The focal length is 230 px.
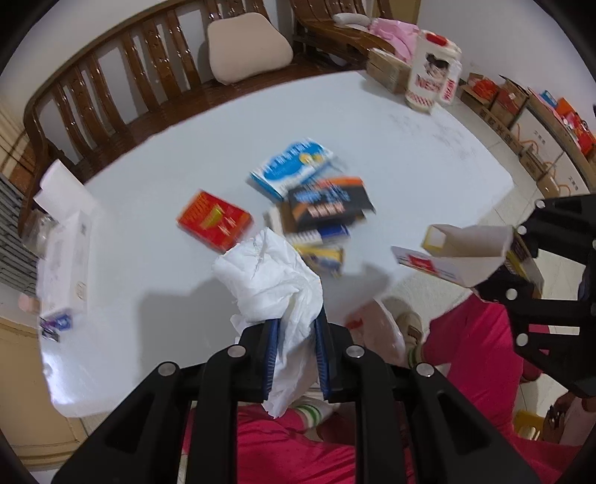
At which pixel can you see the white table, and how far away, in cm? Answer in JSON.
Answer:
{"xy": [410, 156], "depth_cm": 33.3}

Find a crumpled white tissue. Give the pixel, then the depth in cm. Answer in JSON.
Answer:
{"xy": [268, 275], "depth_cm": 11.1}

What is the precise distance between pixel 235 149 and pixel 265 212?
0.14 metres

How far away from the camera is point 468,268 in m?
0.08

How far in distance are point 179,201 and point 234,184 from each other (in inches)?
3.59

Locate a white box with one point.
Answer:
(63,257)

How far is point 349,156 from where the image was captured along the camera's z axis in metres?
0.33

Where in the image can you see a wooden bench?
(149,74)

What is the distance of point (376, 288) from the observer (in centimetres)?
25.5

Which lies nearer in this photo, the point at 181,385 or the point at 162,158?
the point at 181,385

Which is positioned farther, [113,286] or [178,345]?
[113,286]

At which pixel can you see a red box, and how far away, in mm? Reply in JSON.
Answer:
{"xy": [214, 219], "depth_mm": 269}

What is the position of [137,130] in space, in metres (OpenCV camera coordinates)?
(-0.769, -0.583, 0.795)

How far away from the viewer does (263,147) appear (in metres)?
0.35

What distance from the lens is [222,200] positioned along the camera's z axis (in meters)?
0.28

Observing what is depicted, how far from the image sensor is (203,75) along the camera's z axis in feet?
2.85

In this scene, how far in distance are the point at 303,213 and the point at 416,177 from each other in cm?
21.4

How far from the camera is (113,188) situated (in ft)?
1.11

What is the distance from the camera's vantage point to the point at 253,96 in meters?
0.42

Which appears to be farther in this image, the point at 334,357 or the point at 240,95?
the point at 240,95

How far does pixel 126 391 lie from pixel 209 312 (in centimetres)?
18.4

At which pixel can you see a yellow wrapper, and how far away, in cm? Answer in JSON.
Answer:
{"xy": [322, 257], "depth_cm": 23.7}

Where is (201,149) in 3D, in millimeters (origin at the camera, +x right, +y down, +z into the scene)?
(-169, -181, 356)
